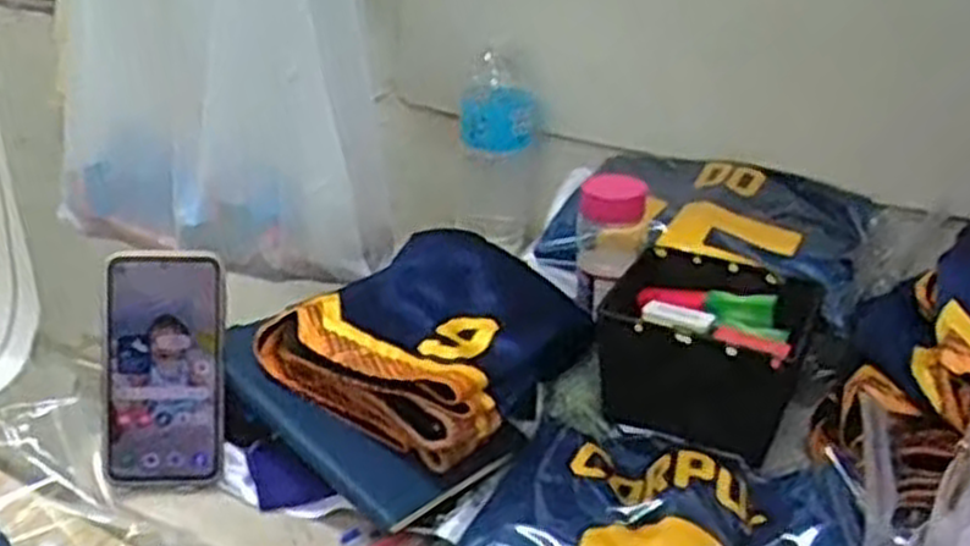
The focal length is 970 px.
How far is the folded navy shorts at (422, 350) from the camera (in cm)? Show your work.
Opposite edges: (336, 415), (513, 256)
Actual span across the line of sight ≈ 18.9 cm
Span in the image = √((513 − 336)² + (415 − 256)²) = 238 px
Depth = focal length × actual span ÷ span in the image = 970 × 18.9 ÷ 238 = 77.0 cm
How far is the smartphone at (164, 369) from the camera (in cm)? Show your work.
Opposite edges: (164, 251), (164, 485)
Actual span across the line of sight ≈ 16.5 cm
Span in the image = 485 − 251 = 234 px
Depth = focal length × actual span ÷ span in the image = 970 × 16.5 ÷ 234 = 68.4 cm
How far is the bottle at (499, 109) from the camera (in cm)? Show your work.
Opposite edges: (494, 50), (494, 156)
Actual span across the line of sight ≈ 11.4 cm
Span in the image = 156 − 50 = 106 px
Depth = focal length × actual span ÷ span in the image = 970 × 11.4 ÷ 106 = 104.3 cm
